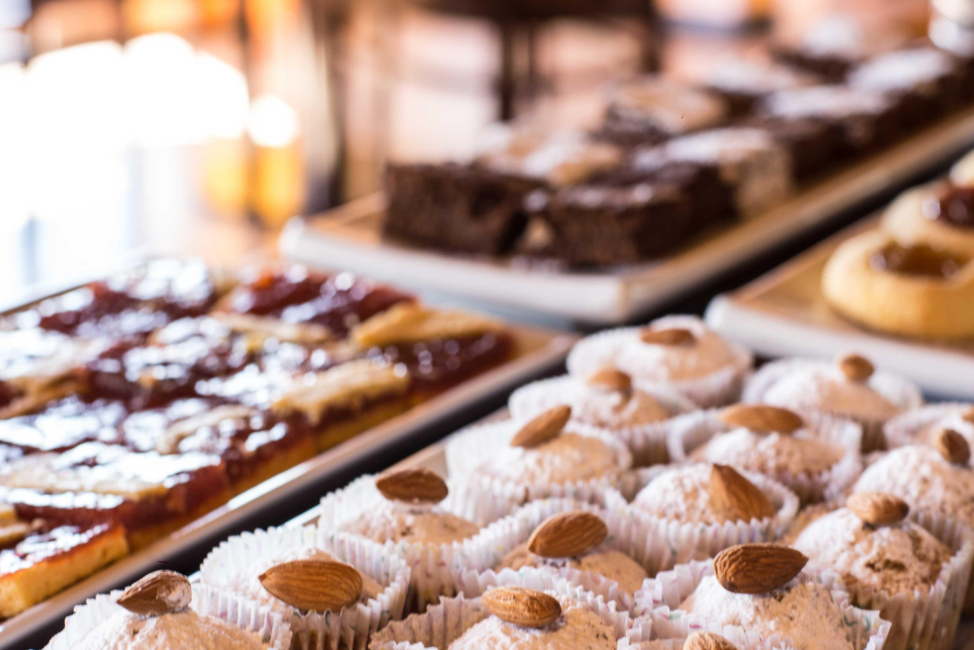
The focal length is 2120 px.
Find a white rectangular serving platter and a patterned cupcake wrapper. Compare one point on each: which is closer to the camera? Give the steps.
White rectangular serving platter: pixel (651, 279), depth ≈ 80.3 cm
Patterned cupcake wrapper: pixel (470, 612), depth ≈ 57.6 cm
Compare the depths: 57.6 < 80.3
Answer: patterned cupcake wrapper
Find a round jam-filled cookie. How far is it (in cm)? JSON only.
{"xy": [915, 288], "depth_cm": 76.4}
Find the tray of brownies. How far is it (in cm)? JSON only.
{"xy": [670, 179], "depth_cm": 84.8}
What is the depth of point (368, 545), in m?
0.59
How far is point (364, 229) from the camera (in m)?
0.88
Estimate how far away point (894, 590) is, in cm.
57.7
